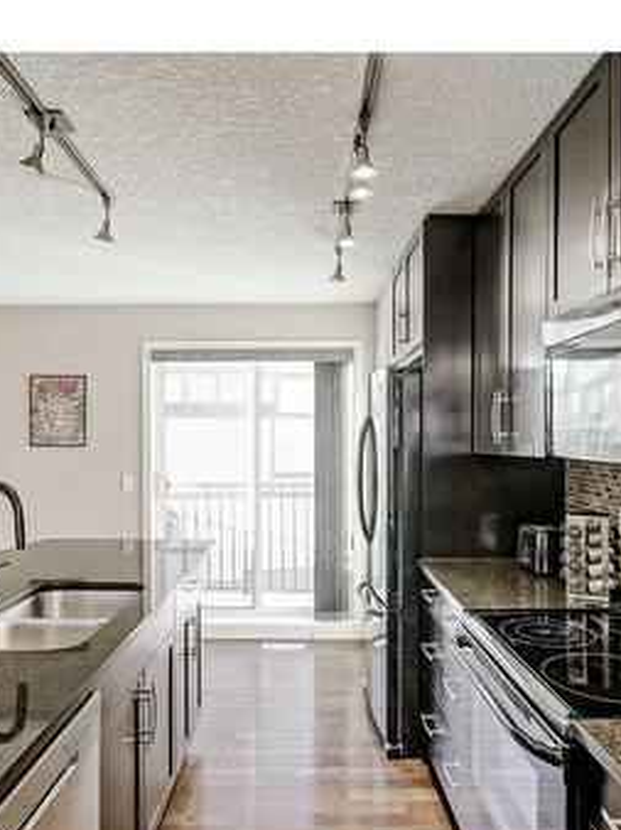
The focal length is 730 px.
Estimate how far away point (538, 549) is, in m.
2.779
